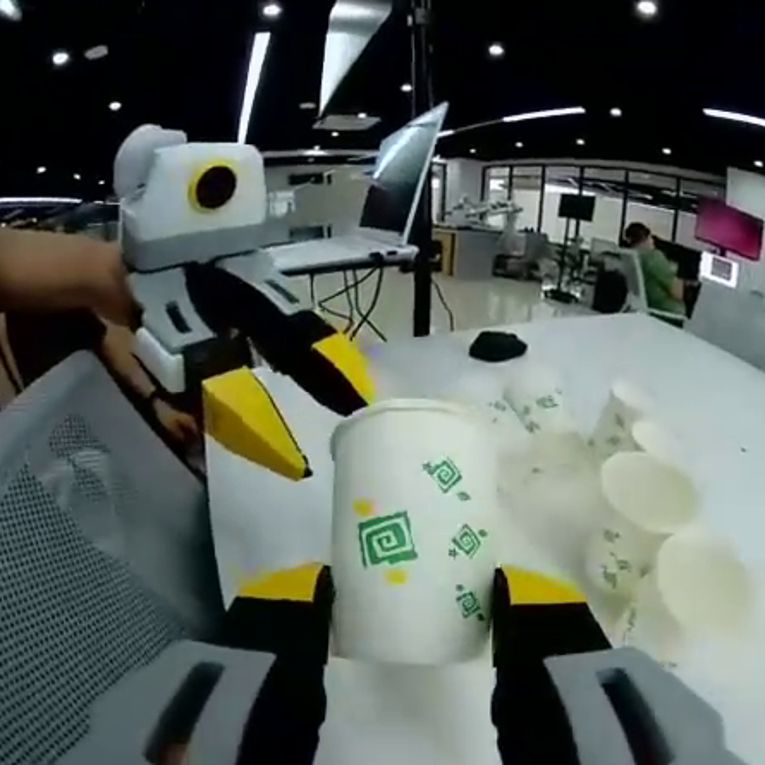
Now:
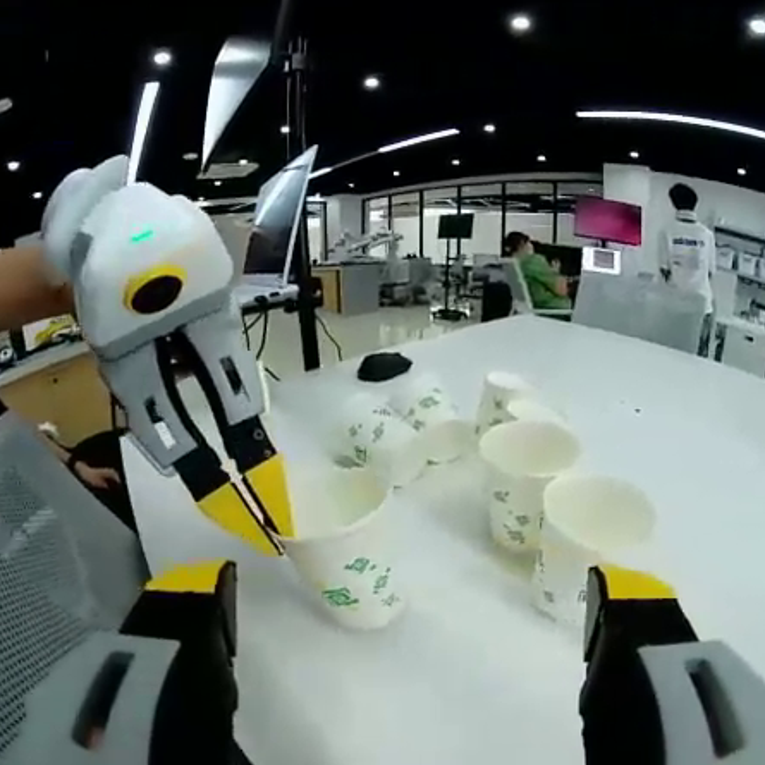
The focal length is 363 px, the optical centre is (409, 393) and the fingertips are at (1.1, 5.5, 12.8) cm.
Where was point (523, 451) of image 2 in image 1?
[648, 498]
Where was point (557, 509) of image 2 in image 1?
[667, 575]
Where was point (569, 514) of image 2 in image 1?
[677, 582]
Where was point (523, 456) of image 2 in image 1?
[647, 504]
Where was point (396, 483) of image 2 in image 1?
[497, 487]
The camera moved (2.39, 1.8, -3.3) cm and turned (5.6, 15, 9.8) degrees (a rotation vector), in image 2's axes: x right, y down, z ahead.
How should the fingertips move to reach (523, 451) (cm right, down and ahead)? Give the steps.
Match in image 1: (648, 498)
Lens distortion: too large to triangulate
Depth ≈ 24.7 cm
Right of the camera ≈ 8.1 cm
Down from the camera ≈ 4.1 cm
Offset = (right, down, depth) - fingertips = (8.1, 4.1, 24.7) - (1.1, 5.5, 12.8) = (7.0, -1.4, 11.9) cm
Between the fingers? no
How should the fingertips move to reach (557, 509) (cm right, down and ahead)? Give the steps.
Match in image 1: (667, 575)
Lens distortion: too large to triangulate
Depth ≈ 18.5 cm
Right of the camera ≈ 8.3 cm
Down from the camera ≈ 6.6 cm
Offset = (right, down, depth) - fingertips = (8.3, 6.6, 18.5) - (1.1, 5.5, 12.8) = (7.2, 1.1, 5.7) cm
Between the fingers? no
